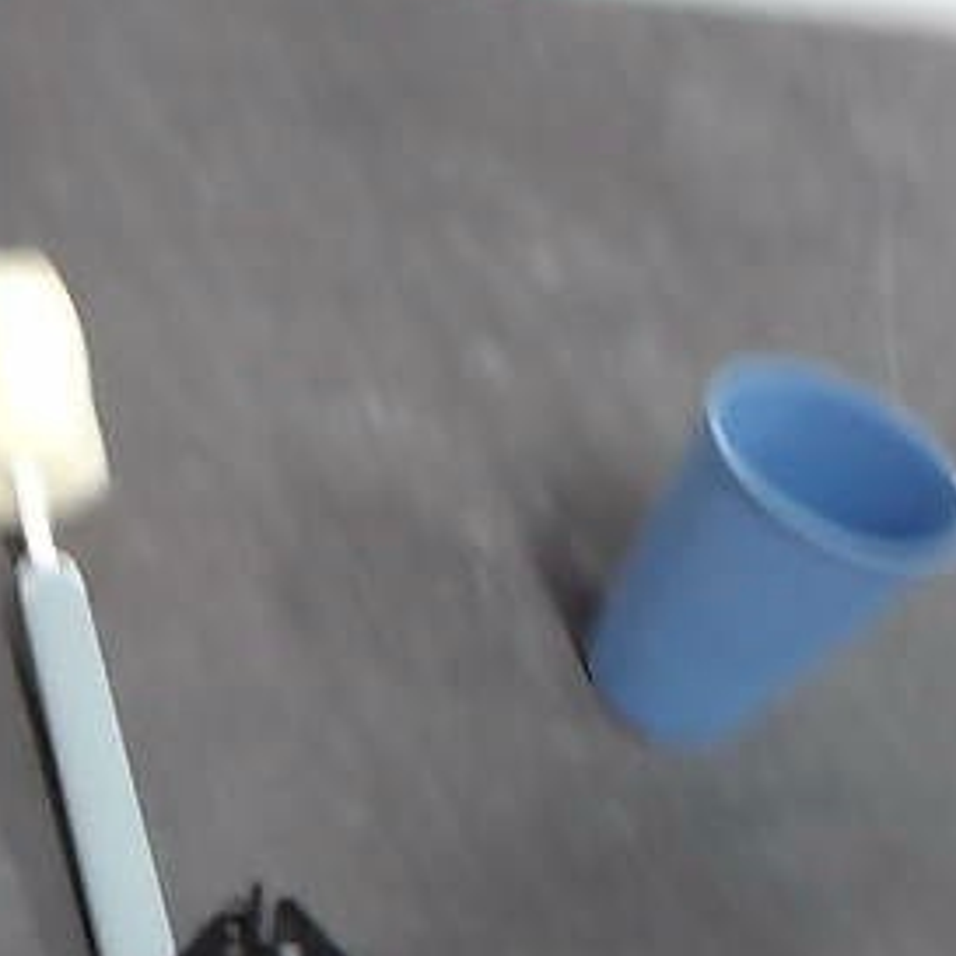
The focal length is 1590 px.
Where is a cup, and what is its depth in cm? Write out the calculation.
Pixel: (751, 586)
Edge pixels: (590, 655), (908, 413)
Apparent size = sqrt((908 - 590)^2 + (655 - 413)^2) = 400 px
True size ≈ 12.1 cm
Depth = focal length * true size / apparent size = 1590 * 12.1 / 400 = 48.1 cm
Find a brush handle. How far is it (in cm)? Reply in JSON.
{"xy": [120, 891], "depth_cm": 40.3}
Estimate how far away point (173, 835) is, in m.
0.44
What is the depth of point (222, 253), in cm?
63.7
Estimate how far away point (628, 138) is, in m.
0.82
